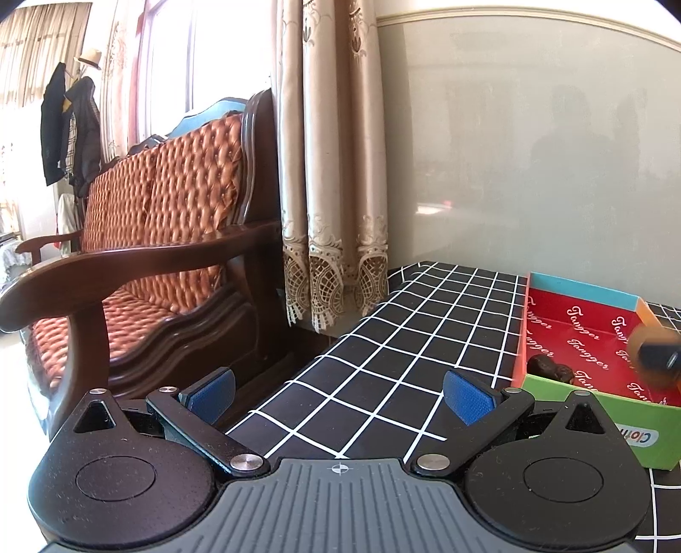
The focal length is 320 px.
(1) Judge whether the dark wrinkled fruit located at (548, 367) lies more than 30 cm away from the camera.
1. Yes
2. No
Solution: 2.
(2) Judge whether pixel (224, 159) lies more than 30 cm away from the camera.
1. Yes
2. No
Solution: 1.
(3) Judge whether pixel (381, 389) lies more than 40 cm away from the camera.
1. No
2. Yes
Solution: 1.
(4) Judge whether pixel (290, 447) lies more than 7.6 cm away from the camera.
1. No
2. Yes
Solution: 2.
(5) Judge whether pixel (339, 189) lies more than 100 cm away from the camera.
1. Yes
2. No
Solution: 2.
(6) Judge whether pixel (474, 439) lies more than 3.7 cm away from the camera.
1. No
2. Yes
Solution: 2.
